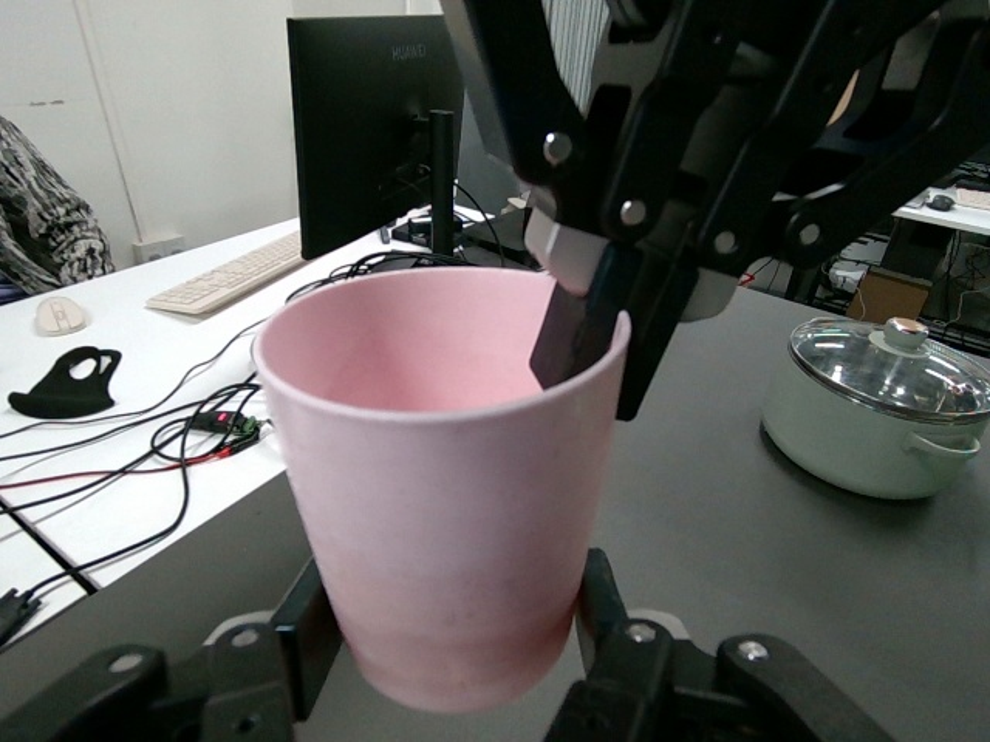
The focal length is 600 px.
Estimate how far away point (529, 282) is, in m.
0.141
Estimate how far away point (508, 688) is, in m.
0.123
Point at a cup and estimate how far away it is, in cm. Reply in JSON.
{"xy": [444, 478], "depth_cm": 8.6}
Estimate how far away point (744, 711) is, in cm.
9.8
